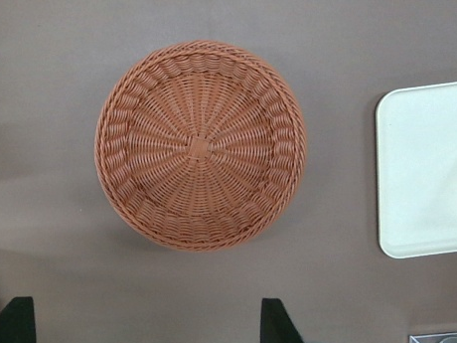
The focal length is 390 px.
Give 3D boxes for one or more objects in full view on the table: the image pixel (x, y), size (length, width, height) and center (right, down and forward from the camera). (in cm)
1. brown wicker basket: [201, 145], [28.4, 28.1, 6.0], [-4.1, -3.2, 56.0] cm

